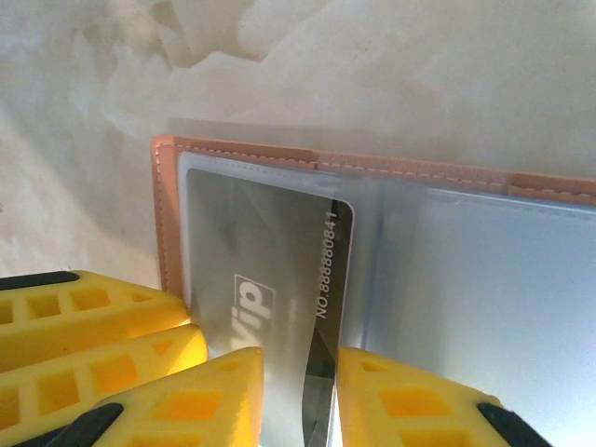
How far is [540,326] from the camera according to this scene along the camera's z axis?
0.263 feet

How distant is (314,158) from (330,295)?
1.47 inches

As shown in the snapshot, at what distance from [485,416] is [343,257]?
0.136 feet

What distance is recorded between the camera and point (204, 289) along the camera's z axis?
11.5cm

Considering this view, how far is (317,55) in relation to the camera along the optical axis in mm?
95

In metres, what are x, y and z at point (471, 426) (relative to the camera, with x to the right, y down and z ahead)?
(0.027, 0.031, 0.057)

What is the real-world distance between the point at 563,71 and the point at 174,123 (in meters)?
0.107

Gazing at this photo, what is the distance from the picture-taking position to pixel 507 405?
0.087 m

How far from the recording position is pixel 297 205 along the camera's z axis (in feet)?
0.298

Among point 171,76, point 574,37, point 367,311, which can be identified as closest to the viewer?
point 574,37

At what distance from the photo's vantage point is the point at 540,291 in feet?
0.258

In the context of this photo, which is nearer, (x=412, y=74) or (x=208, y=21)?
(x=412, y=74)

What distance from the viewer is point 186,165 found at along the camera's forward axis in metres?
0.108

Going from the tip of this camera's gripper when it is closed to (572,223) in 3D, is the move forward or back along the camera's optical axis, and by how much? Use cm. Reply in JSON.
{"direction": "back", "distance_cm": 1.9}

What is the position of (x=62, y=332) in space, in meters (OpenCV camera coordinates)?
(-0.064, 0.029, 0.099)

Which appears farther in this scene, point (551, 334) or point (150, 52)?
point (150, 52)

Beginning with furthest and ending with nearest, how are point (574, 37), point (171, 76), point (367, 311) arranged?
1. point (171, 76)
2. point (367, 311)
3. point (574, 37)

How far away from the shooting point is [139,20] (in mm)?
121

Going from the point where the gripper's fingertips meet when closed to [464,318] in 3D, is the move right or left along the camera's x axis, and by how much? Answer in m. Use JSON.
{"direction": "right", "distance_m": 0.039}

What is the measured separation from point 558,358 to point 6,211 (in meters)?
0.234

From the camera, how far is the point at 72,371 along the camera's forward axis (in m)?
0.088

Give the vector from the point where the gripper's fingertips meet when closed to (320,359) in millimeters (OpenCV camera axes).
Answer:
(5, -1, 2)

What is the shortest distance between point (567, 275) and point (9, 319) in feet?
0.460

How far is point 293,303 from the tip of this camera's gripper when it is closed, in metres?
0.016

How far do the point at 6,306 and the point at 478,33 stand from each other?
0.454 ft

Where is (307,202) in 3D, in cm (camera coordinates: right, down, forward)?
(0.2, -0.6, 8.9)

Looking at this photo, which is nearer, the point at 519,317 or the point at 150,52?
the point at 519,317
